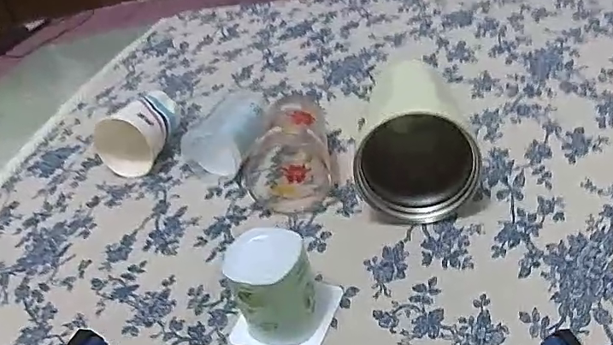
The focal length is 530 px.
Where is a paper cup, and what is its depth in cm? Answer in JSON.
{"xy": [129, 140], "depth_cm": 50.1}
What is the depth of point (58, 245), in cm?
45.5
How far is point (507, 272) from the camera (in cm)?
33.3
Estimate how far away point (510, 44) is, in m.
0.592
